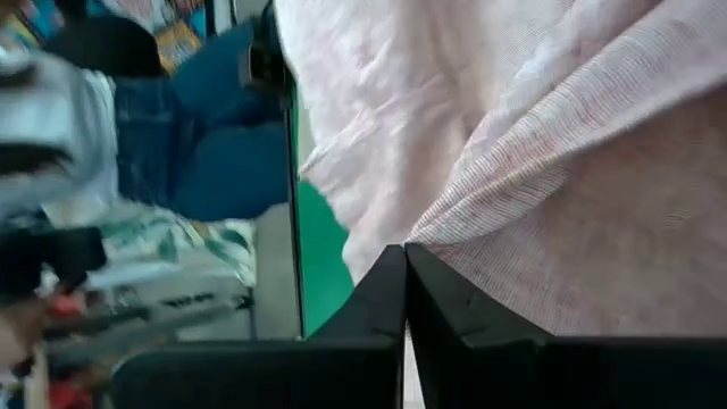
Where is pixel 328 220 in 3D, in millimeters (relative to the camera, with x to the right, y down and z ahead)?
(-37, 18, 401)

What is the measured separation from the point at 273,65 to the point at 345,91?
18.0cm

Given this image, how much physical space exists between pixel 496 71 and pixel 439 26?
0.05m

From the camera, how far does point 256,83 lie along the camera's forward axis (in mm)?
399

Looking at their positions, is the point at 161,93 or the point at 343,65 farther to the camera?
the point at 161,93

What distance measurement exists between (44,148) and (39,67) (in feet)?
0.56

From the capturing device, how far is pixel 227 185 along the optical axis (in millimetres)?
774

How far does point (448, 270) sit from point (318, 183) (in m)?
0.22

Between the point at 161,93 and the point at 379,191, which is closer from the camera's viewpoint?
the point at 379,191

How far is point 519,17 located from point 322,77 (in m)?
0.14

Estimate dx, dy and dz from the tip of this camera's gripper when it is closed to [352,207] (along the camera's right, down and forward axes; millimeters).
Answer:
(-18, -16, 173)

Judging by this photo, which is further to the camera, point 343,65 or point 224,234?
point 224,234

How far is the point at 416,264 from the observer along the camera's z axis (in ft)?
0.30

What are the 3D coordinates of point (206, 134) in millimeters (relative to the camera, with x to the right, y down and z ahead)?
(-346, -155, 814)

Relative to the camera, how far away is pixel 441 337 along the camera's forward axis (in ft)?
0.21

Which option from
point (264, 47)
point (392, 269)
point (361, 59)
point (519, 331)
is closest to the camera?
point (519, 331)

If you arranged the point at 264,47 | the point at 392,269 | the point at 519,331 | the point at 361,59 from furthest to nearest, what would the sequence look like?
the point at 264,47, the point at 361,59, the point at 392,269, the point at 519,331

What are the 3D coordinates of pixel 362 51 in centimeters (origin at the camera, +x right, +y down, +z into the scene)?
(0.0, -10.6, 25.4)

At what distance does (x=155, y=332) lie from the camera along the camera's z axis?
192.4 cm

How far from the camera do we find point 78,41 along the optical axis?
92.4cm

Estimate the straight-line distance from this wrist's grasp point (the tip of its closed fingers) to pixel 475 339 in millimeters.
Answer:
51

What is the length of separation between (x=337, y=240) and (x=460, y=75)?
0.724ft

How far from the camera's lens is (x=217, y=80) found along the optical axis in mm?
755

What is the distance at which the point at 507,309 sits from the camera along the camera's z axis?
0.227ft

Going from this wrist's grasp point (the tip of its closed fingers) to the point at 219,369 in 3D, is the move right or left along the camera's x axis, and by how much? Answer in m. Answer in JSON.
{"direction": "left", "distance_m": 0.024}

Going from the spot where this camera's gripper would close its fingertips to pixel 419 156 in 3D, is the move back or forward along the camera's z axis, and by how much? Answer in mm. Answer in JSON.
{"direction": "forward", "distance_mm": 129}

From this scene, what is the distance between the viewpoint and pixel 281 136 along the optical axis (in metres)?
0.74
